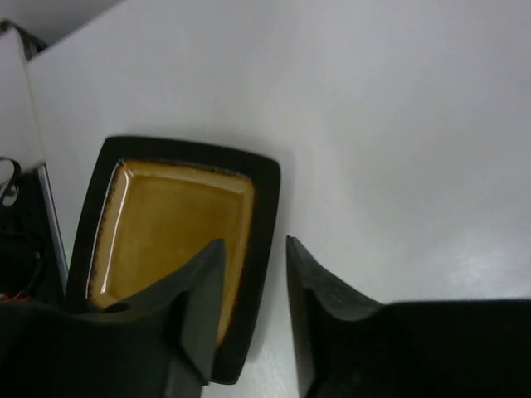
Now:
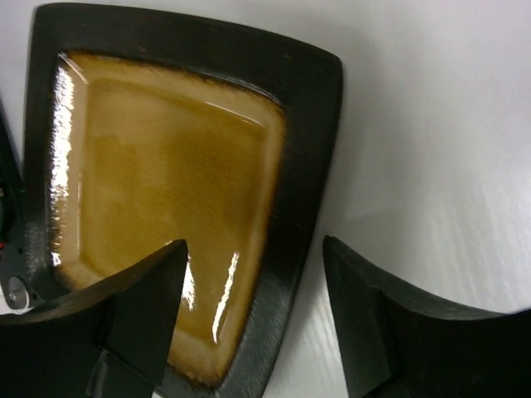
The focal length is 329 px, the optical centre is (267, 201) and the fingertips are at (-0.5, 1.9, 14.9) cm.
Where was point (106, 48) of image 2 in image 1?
[153, 158]
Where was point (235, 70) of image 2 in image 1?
[230, 166]
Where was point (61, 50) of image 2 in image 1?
[121, 158]
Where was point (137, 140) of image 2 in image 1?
[163, 209]
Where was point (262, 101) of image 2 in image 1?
[243, 180]
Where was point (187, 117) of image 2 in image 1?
[198, 193]
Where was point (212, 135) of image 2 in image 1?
[212, 201]
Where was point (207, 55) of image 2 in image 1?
[214, 160]
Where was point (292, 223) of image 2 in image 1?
[257, 251]
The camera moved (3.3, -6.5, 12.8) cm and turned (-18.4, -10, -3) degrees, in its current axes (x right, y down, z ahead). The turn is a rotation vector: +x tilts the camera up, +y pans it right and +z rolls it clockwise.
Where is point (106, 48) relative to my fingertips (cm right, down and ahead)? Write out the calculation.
In image 1: (153, 158)
Lens distortion: small
Without the rotation = (153, 158) rotated by (18.4, 10, 3) degrees = (212, 41)
Parallax in x = 212 - 106 = 106 px
Pixels from centre = 212 - 267 = -55 px
Depth = (focal length * move right - pixels from centre * move ahead) / parallax = (329 * 3.3 - (-55) * 12.8) / 106 = (1085.7 - (-704)) / 106 = 1789.7 / 106 = 16.9 cm
Right of the camera: about -8.4 cm
Down from the camera: about -8.0 cm
Offset = (right, down, depth) - fingertips = (-8.4, -8.0, 16.9) - (-0.5, 1.9, 14.9) = (-7.9, -9.9, 2.0) cm
Between the fingers? no
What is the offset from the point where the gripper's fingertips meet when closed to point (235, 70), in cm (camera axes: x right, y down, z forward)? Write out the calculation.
In image 1: (230, 166)
Lens distortion: small
Without the rotation = (230, 166) rotated by (18.4, 10, 3) degrees = (292, 51)
Parallax in x = 292 - 235 = 57 px
Pixels from centre = 292 - 267 = 25 px
Depth = (focal length * move right - pixels from centre * move ahead) / parallax = (329 * 3.3 - 25 * 12.8) / 57 = (1085.7 - 320) / 57 = 765.7 / 57 = 13.4 cm
Right of the camera = (x - centre x) * depth / focal length = (235 - 267) * 13.4 / 329 = -1.3 cm
Down from the camera = (y - centre y) * depth / focal length = (70 - 201) * 13.4 / 329 = -5.3 cm
Offset = (right, down, depth) - fingertips = (-1.3, -5.3, 13.4) - (-0.5, 1.9, 14.9) = (-0.8, -7.2, -1.5) cm
Between the fingers? no
